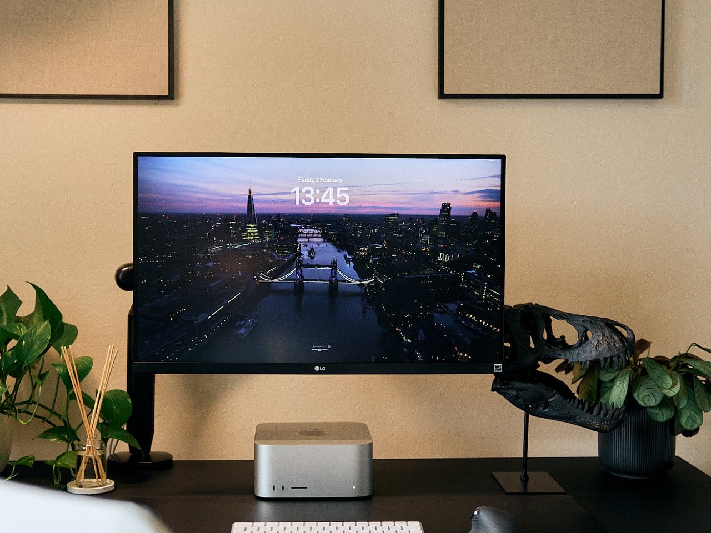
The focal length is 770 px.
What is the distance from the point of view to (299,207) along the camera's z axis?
1518 mm

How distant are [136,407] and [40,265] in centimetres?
45

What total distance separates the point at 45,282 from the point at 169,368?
534 mm

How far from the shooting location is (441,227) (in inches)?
60.5

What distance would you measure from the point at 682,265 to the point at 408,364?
840 millimetres

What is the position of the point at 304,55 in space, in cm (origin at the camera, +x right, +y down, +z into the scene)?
(-12, -51, 188)

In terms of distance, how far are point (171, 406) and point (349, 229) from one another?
0.69m

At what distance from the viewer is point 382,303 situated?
155cm

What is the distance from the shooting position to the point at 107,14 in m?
1.82

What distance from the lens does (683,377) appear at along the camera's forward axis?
1.65 m

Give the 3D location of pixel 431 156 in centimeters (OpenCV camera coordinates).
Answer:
(15, -21, 152)

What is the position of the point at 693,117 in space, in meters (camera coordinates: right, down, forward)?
(0.83, -0.37, 1.94)

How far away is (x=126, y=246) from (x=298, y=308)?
558mm

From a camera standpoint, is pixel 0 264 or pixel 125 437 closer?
pixel 125 437

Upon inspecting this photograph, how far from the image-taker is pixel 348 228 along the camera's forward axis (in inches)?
60.3

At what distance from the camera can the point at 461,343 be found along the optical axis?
5.11 feet

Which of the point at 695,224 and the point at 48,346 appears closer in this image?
the point at 48,346

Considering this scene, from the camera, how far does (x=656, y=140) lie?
1939 mm

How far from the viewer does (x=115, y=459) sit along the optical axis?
169cm

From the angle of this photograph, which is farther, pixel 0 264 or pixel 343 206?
pixel 0 264

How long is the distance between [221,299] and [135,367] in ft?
0.70
